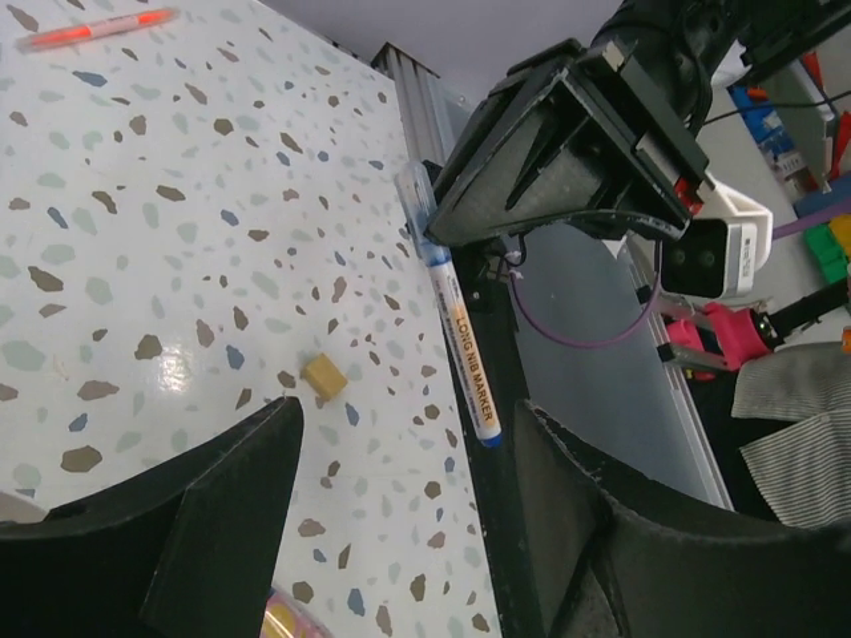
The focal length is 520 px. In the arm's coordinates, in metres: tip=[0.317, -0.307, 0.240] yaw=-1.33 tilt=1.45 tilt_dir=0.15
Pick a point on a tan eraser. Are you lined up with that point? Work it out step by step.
Tan eraser: at (321, 372)
Spot straight below the gripper: (166, 534)
Offset right in the image ≈ 0.079 m
Offset up in the image ≈ 0.127 m
Image right, in the arm's axes = (cos(yaw), sin(yaw)) = (cos(-1.33), sin(-1.33)) = (0.238, -0.971)
Image up, in the arm's axes = (-sin(yaw), cos(yaw)) = (0.971, 0.238)
Move = offset right × image right + offset up × image up = 0.079 × (0.238, -0.971) + 0.127 × (0.971, 0.238) = (0.142, -0.046) m
Target = tip + move = (0.317, -0.307) + (0.142, -0.046) = (0.459, -0.353) m
Length of the move = √(0.142² + (-0.046)²) = 0.149 m
Lined up (within 0.02 m)? 0.149 ≥ 0.02, so no
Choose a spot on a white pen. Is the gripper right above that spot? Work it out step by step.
White pen: at (412, 180)
Spot straight below the gripper: (166, 534)
Offset right in the image ≈ 0.005 m
Offset up in the image ≈ 0.104 m
Image right, in the arm's axes = (cos(yaw), sin(yaw)) = (cos(-1.33), sin(-1.33)) = (0.238, -0.971)
Image up, in the arm's axes = (-sin(yaw), cos(yaw)) = (0.971, 0.238)
Move = offset right × image right + offset up × image up = 0.005 × (0.238, -0.971) + 0.104 × (0.971, 0.238) = (0.102, 0.020) m
Target = tip + move = (0.317, -0.307) + (0.102, 0.020) = (0.419, -0.287) m
Length of the move = √(0.102² + 0.020²) = 0.104 m
Lined up (within 0.02 m)? 0.104 ≥ 0.02, so no
